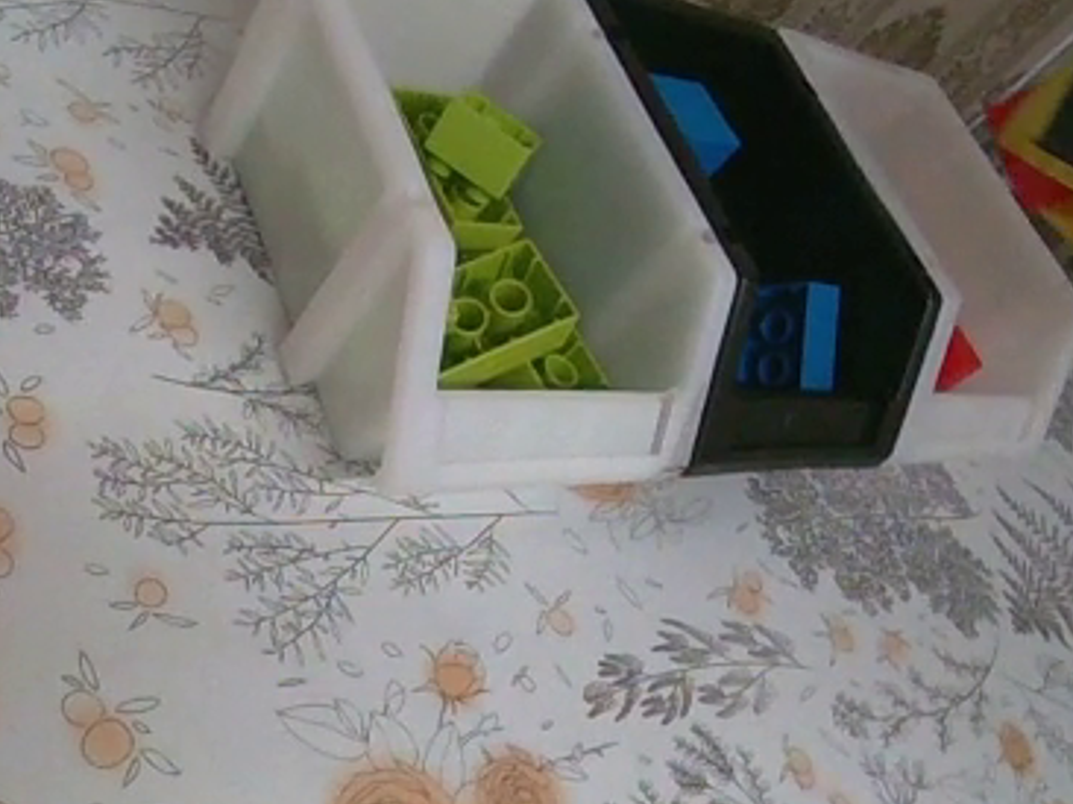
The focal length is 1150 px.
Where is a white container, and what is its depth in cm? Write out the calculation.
Pixel: (382, 1)
Edges: (280, 281), (629, 87)
Apparent size = √((629 − 280)² + (281 − 87)²) = 399 px
Physical size ≈ 13.4 cm
Depth = focal length × physical size ÷ apparent size = 1150 × 13.4 ÷ 399 = 38.6 cm
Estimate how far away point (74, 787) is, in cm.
25.7
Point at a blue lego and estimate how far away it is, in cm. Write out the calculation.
Pixel: (719, 136)
Edges: (673, 78), (725, 159)
Apparent size = √((725 − 673)² + (159 − 78)²) = 96 px
Physical size ≈ 3.6 cm
Depth = focal length × physical size ÷ apparent size = 1150 × 3.6 ÷ 96 = 43.1 cm
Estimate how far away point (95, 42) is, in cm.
38.0
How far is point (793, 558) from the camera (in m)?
0.43
